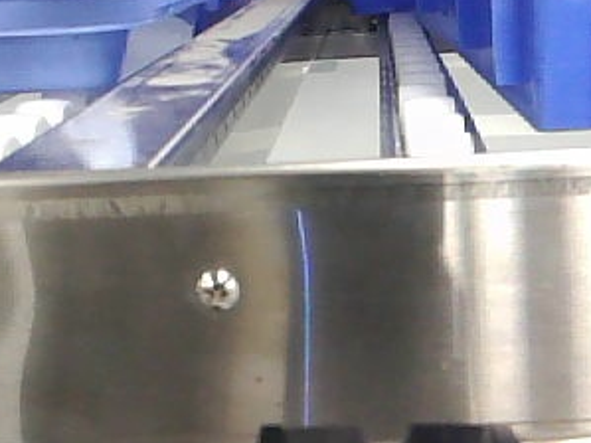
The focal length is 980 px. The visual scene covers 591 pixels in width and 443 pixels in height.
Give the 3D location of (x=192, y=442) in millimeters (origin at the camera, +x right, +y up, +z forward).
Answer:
(-23, -50, 222)

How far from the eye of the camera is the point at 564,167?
206 millimetres

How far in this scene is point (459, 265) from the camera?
21.1 cm

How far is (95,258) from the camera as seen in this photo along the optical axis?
0.711 feet

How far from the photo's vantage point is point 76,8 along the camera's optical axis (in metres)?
0.687

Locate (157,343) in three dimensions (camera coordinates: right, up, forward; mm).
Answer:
(-30, -27, 218)

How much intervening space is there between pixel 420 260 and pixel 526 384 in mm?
38

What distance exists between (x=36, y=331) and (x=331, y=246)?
0.220ft

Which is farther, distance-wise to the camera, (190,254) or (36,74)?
(36,74)

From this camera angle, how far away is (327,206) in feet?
0.691

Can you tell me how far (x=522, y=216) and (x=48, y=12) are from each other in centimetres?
54.6

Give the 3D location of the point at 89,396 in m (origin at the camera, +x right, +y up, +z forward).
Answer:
(-0.045, -0.039, 0.222)

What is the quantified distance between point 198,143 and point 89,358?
0.246 ft

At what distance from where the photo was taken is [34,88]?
0.471 m

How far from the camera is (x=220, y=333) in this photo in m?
0.217

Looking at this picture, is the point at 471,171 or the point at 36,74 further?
the point at 36,74

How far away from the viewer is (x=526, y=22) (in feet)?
1.138

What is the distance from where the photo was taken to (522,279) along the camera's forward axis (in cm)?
21.1

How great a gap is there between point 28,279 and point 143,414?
0.039m
